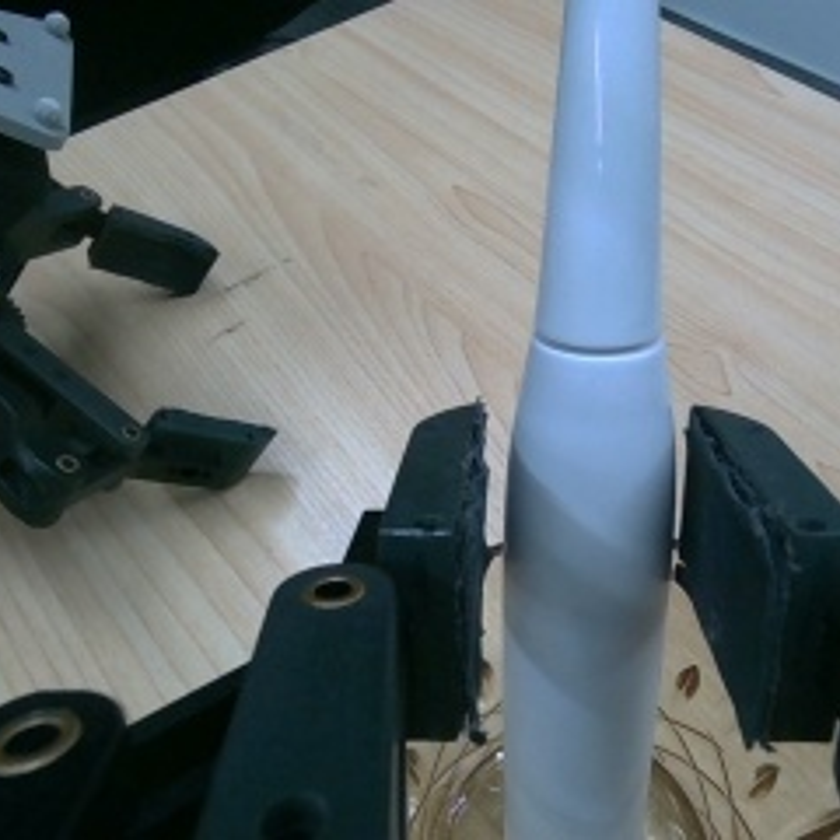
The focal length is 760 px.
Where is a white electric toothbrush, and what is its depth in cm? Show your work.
Location: (589, 474)
Edges: (519, 416), (669, 425)
Apparent size = √((669 − 519)² + (425 − 416)²) = 150 px
Actual size ≈ 1.8 cm
Depth = focal length × actual size ÷ apparent size = 760 × 1.8 ÷ 150 = 9.1 cm
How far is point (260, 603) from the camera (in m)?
0.221
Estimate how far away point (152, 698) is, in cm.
20.5
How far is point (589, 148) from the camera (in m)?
0.082
